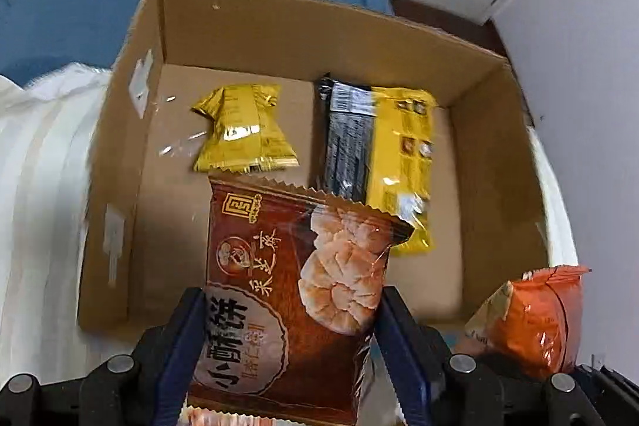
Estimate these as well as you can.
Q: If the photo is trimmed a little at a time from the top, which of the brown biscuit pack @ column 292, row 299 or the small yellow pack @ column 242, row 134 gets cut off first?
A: the small yellow pack
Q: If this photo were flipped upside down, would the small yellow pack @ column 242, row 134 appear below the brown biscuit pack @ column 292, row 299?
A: yes
